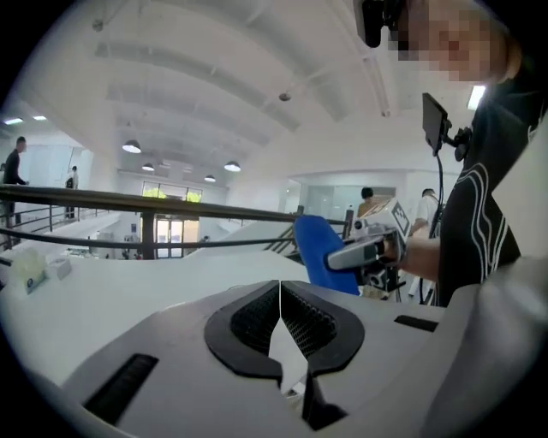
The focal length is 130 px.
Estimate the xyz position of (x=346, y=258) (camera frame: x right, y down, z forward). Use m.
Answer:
(0.091, 0.053, 0.155)

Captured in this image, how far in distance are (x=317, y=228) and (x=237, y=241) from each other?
80.0cm

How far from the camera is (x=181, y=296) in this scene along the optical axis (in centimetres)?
30.0

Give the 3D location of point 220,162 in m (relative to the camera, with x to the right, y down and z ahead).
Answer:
(-3.009, -2.978, 6.234)

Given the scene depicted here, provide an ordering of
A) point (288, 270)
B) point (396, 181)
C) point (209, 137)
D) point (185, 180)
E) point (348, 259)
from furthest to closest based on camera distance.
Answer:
point (185, 180)
point (209, 137)
point (396, 181)
point (288, 270)
point (348, 259)

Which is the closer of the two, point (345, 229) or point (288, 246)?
point (345, 229)

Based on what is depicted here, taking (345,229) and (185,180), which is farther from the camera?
(185,180)

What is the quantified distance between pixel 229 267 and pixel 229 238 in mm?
1988

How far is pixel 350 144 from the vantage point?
8.898 feet

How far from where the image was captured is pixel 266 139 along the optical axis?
480.2 cm

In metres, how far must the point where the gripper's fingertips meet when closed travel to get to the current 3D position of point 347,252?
0.097

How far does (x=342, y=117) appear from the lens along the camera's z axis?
2.762m

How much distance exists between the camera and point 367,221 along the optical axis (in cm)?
22.1

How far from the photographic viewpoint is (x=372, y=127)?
2.283 meters

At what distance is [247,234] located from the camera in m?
2.685

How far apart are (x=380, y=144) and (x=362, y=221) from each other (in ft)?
11.077

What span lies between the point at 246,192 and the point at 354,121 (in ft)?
16.861

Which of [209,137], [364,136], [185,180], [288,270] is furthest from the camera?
[185,180]

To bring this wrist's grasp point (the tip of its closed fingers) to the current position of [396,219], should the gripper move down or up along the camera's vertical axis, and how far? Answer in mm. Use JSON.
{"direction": "up", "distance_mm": 53}

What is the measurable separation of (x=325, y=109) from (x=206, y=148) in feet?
16.709

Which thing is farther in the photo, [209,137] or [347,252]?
[209,137]

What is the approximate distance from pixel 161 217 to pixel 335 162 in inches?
334.58

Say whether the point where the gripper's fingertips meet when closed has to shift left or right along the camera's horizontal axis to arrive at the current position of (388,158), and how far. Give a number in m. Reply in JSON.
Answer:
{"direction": "right", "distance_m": 2.375}

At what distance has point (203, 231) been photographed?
7201 mm

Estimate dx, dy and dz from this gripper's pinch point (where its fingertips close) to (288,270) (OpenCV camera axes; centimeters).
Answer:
(5.2, 21.4, 52.7)

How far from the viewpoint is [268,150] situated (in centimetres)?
493.7

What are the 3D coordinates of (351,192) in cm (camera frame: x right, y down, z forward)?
(286.6, -104.2, 455.7)
